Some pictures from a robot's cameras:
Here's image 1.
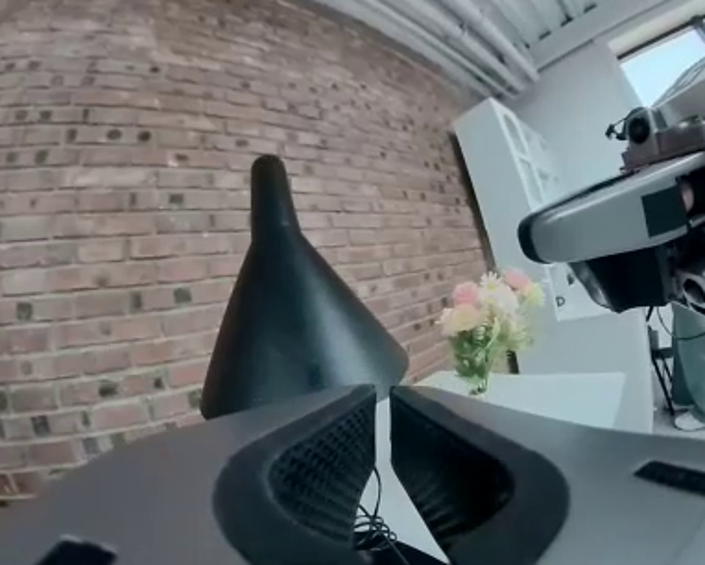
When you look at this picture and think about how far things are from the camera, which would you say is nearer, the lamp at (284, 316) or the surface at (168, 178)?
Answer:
lamp at (284, 316)
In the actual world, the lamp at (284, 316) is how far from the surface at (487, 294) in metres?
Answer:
0.277
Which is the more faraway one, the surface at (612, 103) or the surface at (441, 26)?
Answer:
surface at (612, 103)
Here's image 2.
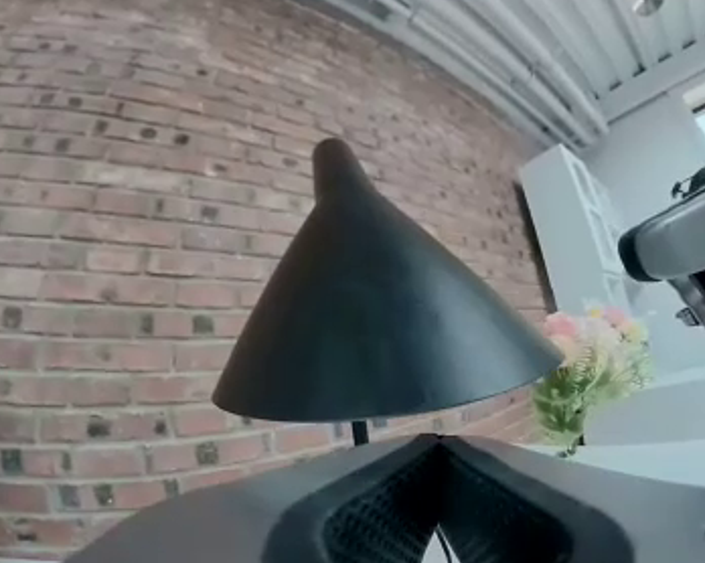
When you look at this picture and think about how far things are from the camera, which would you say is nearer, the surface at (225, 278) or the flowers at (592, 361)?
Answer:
flowers at (592, 361)
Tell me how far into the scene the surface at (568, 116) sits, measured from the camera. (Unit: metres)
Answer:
1.732
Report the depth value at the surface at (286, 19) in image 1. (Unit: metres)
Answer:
0.879
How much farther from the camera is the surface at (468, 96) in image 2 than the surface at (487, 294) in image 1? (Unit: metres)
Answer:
1.340
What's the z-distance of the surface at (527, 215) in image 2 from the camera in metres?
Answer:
1.599
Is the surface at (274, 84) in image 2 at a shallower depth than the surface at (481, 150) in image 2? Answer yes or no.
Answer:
Yes
